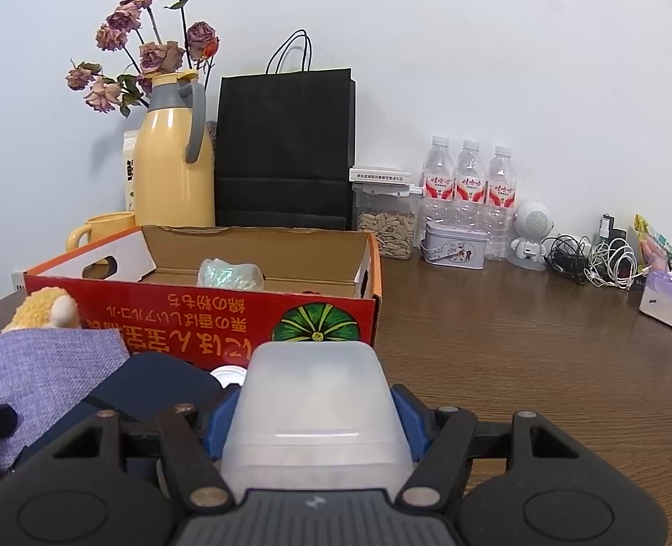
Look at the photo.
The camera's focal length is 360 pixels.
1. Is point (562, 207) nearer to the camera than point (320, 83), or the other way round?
point (320, 83)
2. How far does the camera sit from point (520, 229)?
64.0cm
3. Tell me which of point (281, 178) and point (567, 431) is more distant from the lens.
point (281, 178)
